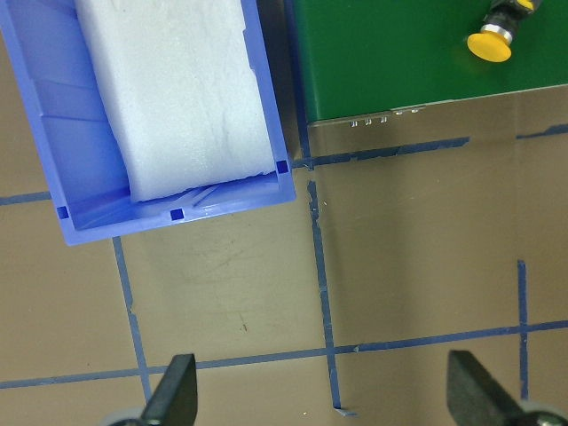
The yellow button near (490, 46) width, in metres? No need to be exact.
About 0.03 m.
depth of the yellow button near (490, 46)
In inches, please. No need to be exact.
14 in or so.
